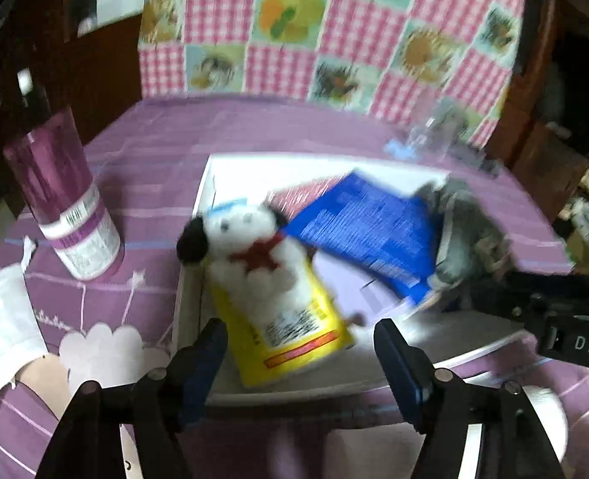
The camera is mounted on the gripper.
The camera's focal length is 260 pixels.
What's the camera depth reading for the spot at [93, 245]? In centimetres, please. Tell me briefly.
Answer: Around 14.5 centimetres.
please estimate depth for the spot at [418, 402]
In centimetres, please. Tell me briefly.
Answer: Maybe 6.2 centimetres.
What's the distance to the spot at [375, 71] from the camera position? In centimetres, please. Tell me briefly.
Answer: 37.9 centimetres from the camera.
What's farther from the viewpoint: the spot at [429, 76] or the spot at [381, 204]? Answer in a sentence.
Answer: I think the spot at [429, 76].
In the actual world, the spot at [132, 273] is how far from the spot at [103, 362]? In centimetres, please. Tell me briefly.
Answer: About 7.4 centimetres, straight-line.
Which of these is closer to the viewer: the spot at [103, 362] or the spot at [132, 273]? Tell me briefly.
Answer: The spot at [103, 362], I think.
